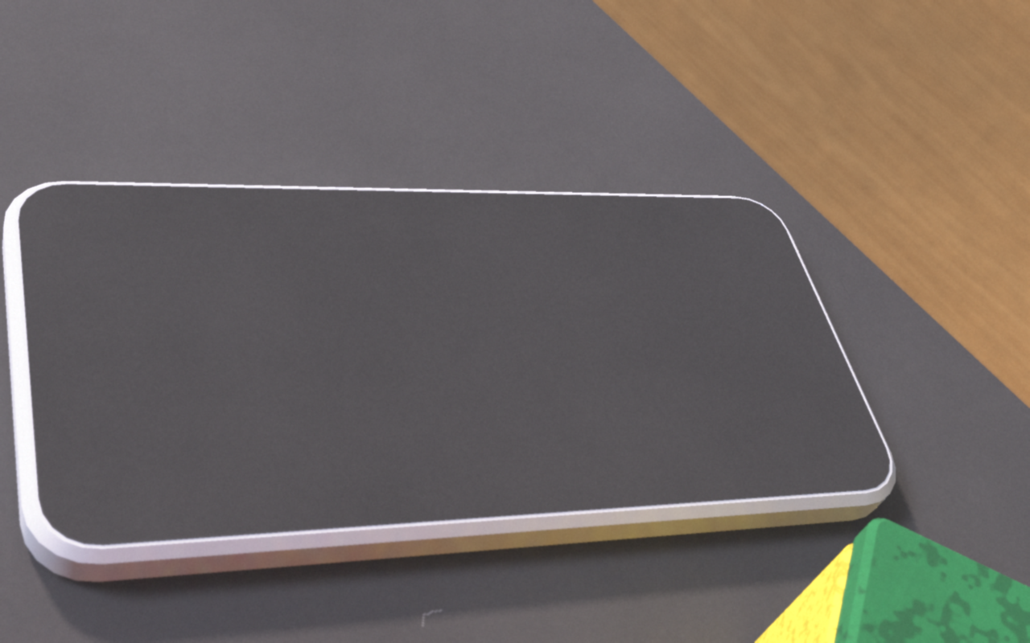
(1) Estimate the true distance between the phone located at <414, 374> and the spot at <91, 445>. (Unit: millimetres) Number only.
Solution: 51
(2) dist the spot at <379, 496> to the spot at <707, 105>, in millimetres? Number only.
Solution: 1398
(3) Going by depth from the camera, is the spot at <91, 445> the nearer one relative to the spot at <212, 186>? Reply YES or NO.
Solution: YES
